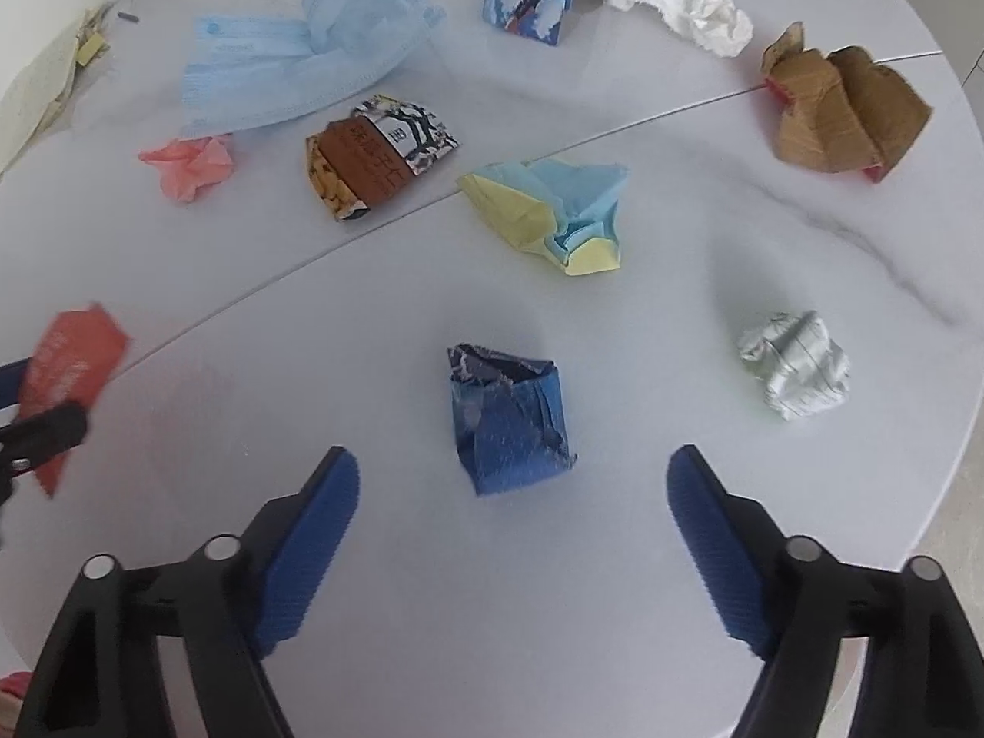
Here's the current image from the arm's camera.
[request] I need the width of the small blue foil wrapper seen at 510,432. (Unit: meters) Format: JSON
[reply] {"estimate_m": 0.035}
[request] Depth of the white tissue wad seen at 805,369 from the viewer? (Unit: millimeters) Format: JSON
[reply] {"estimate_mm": 131}
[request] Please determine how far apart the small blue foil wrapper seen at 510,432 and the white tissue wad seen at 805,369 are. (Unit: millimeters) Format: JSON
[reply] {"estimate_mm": 96}
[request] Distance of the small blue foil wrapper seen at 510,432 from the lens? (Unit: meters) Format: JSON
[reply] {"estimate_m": 0.120}
